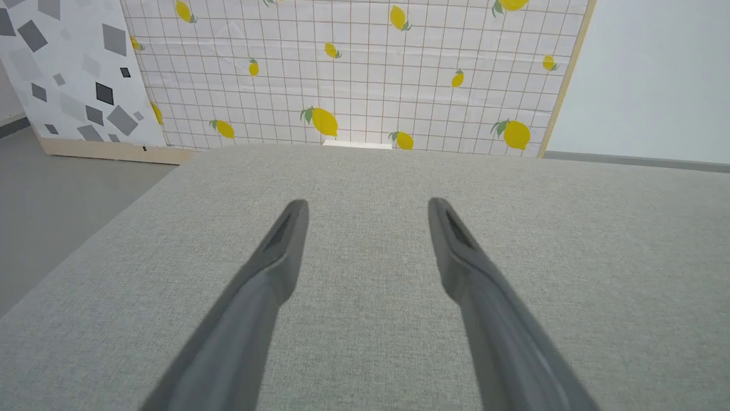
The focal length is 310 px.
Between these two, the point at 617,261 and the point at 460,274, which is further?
the point at 617,261

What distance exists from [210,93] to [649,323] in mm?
1072

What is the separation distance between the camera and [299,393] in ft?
0.638

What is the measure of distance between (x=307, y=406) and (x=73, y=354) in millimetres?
169

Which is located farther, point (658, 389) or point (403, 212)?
point (403, 212)

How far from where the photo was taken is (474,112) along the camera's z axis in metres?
0.893

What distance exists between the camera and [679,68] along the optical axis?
3.025 feet

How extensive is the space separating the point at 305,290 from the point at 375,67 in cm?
74.9

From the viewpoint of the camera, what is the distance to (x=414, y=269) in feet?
0.869

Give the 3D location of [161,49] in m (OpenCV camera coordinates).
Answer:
(-0.599, -0.457, 0.855)

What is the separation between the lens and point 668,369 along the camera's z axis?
19.5 centimetres

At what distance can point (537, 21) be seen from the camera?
29.28 inches

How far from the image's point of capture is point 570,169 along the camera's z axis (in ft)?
1.332

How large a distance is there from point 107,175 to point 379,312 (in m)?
1.246

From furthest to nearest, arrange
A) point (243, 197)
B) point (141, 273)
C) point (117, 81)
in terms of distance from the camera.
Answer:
point (117, 81)
point (243, 197)
point (141, 273)

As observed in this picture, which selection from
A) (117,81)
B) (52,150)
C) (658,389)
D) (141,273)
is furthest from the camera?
(52,150)

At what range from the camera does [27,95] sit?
38.24 inches

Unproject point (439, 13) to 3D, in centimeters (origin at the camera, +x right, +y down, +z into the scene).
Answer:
(18.8, -48.7, 75.4)

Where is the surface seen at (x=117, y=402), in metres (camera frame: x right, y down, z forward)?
(-0.152, 0.121, 0.184)

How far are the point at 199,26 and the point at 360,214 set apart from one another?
2.754ft

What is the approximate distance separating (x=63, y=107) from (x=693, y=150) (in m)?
2.236

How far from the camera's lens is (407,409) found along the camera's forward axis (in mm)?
185
